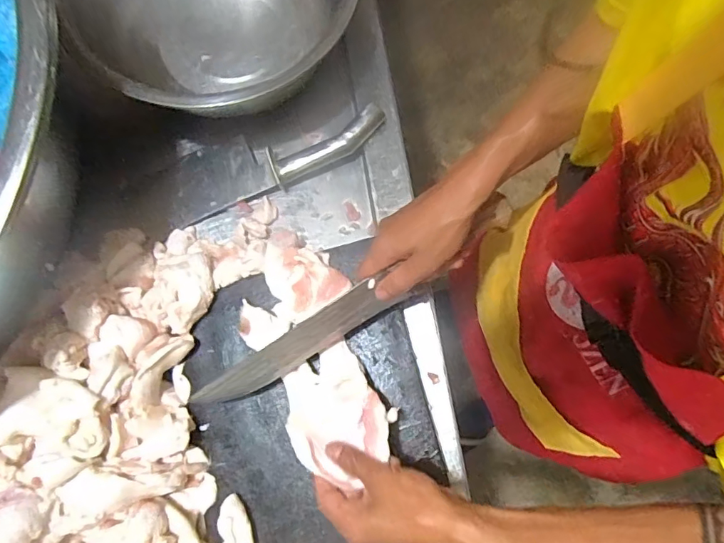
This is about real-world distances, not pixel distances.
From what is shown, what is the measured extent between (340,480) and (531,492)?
957 millimetres

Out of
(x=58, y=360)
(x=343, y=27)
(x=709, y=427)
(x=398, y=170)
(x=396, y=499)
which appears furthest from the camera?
(x=398, y=170)

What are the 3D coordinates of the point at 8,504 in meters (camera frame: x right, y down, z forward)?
(-0.300, 0.198, 0.408)

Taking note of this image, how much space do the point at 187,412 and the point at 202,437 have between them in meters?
0.031

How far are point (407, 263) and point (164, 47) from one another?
1.453 feet

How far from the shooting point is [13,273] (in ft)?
1.706

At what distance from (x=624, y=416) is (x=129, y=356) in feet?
1.561

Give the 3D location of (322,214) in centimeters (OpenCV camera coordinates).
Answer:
(-4.9, -7.0, 60.1)

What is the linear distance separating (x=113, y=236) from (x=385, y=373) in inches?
14.17

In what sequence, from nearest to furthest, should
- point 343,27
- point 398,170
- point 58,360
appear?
point 58,360 → point 343,27 → point 398,170

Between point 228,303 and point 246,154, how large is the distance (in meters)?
0.188

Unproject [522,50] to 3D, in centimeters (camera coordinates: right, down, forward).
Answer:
(52.5, -72.1, 160.0)

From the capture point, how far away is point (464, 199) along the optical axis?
0.422 meters

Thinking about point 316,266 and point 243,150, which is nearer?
point 316,266

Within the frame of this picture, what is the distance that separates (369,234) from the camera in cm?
58.9

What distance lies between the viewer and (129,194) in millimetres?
596

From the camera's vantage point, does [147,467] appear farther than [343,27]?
No

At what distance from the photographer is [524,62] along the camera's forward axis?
1.599m

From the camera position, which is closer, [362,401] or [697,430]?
[697,430]

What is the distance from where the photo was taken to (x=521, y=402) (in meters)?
0.584

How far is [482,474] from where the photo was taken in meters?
1.239

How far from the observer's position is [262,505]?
1.614ft

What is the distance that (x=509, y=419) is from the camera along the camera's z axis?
2.706ft
